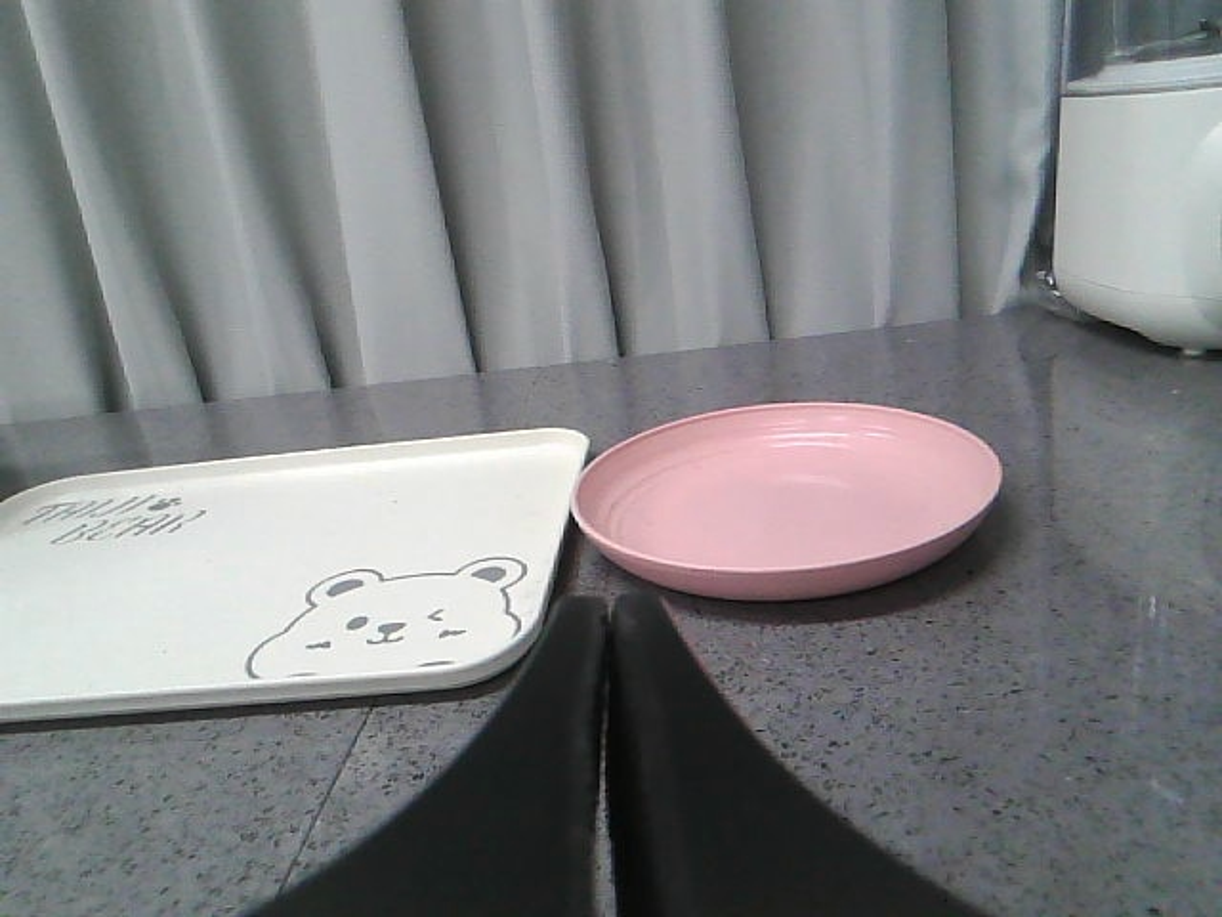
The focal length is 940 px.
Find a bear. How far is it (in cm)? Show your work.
Position in the image: (367, 621)
Edge pixels: (283, 629), (511, 608)
Apparent size = sqrt((511 - 283)^2 + (629 - 608)^2) = 229 px
Physical size: about 10.3 cm
Distance from the camera = focal length * physical size / apparent size = 940 * 10.3 / 229 = 42.3 cm
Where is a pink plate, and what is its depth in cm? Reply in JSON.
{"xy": [816, 497], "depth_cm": 47.1}
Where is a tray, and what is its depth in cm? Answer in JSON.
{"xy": [388, 568], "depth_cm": 46.2}
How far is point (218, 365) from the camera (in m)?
0.860
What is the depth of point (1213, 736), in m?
0.287
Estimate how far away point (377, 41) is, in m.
0.732
